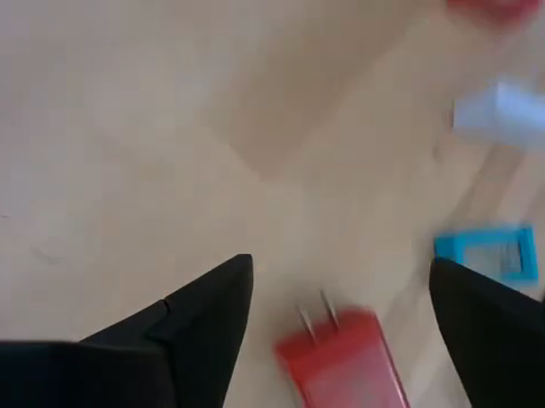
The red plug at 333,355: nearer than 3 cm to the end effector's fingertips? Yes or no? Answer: No.
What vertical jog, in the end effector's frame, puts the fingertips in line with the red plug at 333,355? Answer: Down 5.8 cm.
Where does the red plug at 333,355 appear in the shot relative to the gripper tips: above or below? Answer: Below.
